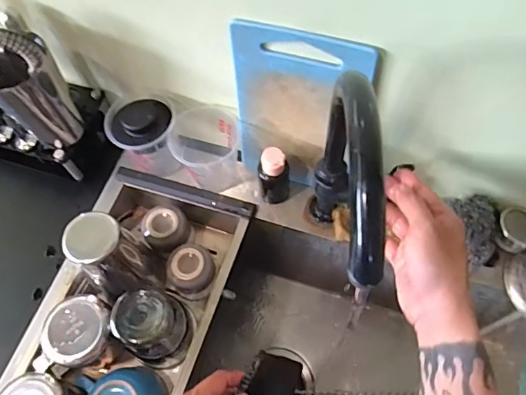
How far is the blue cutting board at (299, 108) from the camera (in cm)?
51.6
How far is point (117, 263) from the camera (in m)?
0.521
